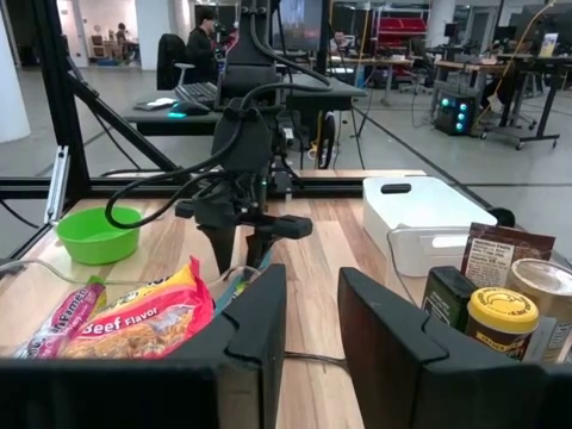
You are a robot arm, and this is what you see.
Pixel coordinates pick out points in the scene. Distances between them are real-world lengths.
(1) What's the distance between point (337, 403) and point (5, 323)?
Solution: Around 0.379 m
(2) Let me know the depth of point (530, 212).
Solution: Around 2.921 m
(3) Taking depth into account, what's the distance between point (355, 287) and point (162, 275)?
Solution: Around 0.486 m
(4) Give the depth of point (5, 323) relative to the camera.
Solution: Around 0.431 m
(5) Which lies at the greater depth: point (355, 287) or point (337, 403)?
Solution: Point (337, 403)
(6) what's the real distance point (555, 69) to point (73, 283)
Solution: Around 5.017 m
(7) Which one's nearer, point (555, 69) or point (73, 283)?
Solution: Point (73, 283)
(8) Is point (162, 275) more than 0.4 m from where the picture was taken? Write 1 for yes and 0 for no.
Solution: 1
